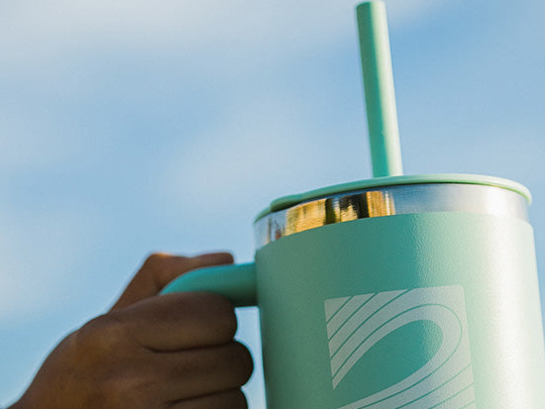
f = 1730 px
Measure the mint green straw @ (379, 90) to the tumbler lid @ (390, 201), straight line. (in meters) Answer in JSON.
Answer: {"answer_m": 0.057}
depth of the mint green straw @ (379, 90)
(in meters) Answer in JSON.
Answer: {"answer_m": 0.649}
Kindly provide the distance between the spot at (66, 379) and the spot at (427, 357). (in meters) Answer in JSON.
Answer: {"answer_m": 0.158}
